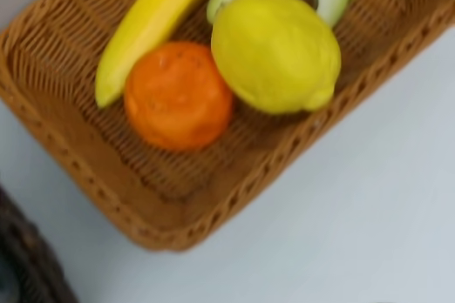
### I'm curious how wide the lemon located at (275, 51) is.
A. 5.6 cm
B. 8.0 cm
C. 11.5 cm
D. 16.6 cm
B

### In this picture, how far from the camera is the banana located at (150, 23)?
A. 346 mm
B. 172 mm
A

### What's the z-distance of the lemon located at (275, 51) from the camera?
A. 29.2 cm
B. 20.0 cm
A

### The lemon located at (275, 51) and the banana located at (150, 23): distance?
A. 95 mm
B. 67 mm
A

